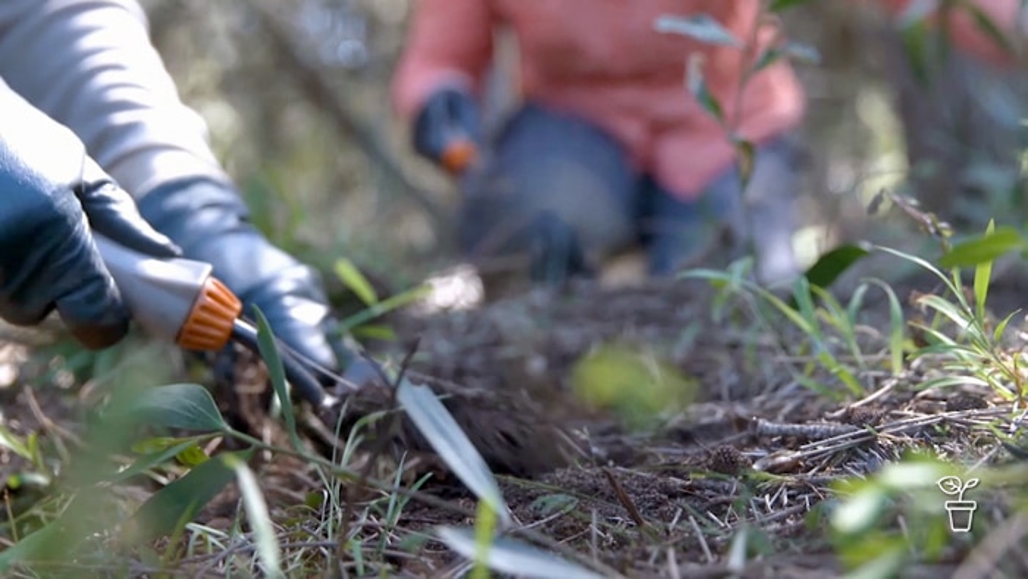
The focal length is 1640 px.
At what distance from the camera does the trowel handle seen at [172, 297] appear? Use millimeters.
805 millimeters
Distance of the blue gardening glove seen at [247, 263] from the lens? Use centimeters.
91.0 centimeters
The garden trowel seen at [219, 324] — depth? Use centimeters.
81.4 centimeters
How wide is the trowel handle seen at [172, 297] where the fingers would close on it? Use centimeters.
4.1 centimeters
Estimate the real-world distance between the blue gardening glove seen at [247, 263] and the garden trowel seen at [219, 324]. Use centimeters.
10.1 centimeters
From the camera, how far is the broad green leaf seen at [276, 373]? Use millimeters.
736 millimeters
